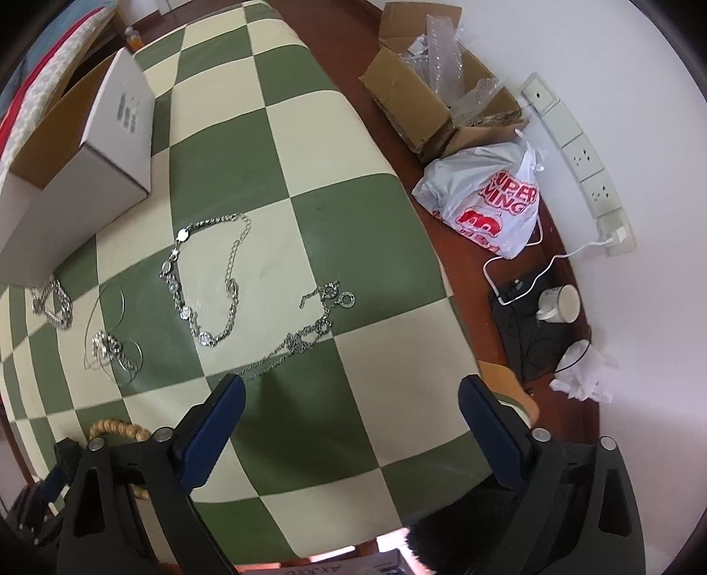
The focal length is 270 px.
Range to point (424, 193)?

22.0 inches.

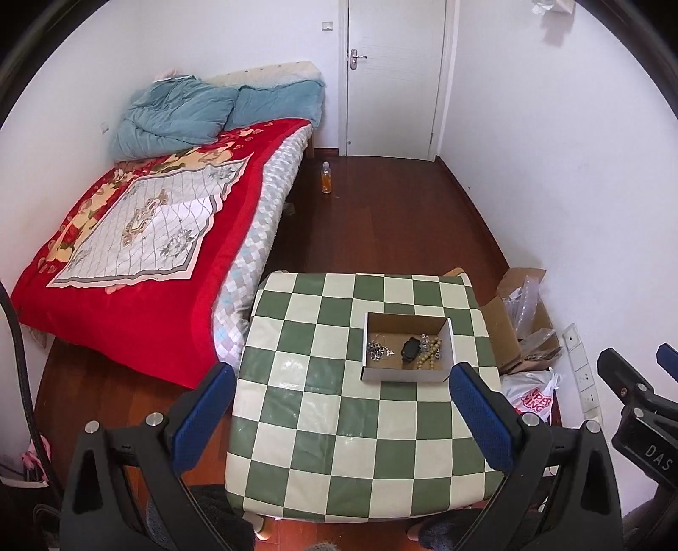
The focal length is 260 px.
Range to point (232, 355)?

22.2 inches.

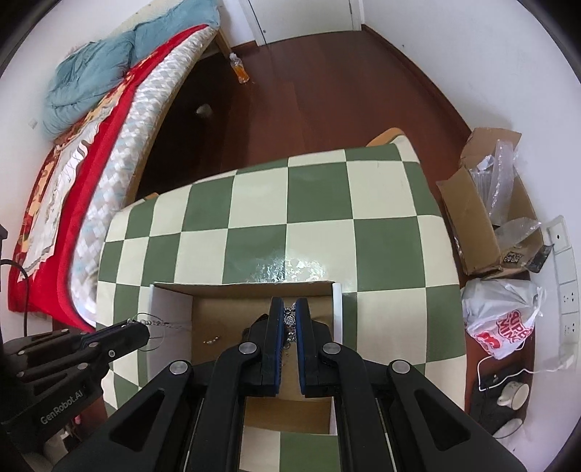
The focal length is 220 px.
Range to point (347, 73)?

37.7 inches.

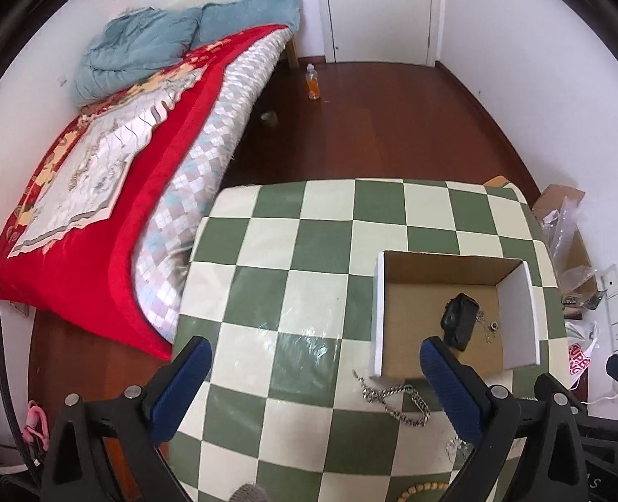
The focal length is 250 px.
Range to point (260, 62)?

30.5 inches.

